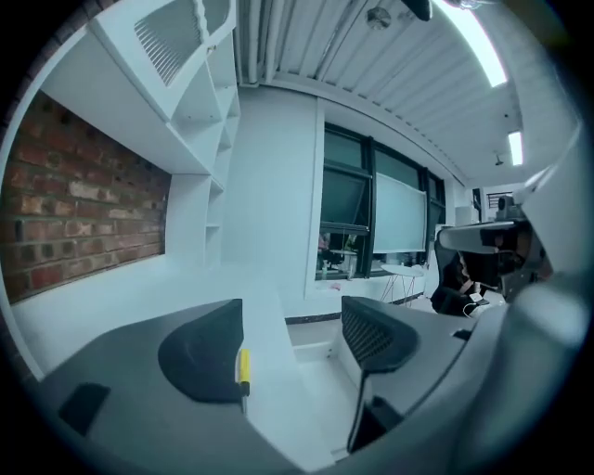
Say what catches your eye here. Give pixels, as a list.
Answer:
- drawer [320, 368]
- screwdriver [244, 365]

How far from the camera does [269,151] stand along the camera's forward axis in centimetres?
118.1

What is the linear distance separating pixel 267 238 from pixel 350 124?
192.5 cm

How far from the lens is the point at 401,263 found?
6.918 ft

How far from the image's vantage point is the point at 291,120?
122.4 centimetres

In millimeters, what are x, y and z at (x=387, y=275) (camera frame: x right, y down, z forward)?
(1425, 647, 1897)

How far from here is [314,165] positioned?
1.307m

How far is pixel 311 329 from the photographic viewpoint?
4.015ft

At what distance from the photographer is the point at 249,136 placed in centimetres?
112.0

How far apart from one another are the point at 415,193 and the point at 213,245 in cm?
319.8

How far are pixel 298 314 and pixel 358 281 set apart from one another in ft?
2.776

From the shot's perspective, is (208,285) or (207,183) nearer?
(208,285)

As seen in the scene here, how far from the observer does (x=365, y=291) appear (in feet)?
4.897

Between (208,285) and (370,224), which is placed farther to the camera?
(370,224)

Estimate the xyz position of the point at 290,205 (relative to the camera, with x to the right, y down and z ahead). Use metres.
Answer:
(-0.052, -0.258, 1.259)

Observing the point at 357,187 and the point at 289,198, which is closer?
the point at 289,198

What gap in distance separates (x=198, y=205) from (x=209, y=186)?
0.345 ft

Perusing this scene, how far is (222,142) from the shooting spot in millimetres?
761
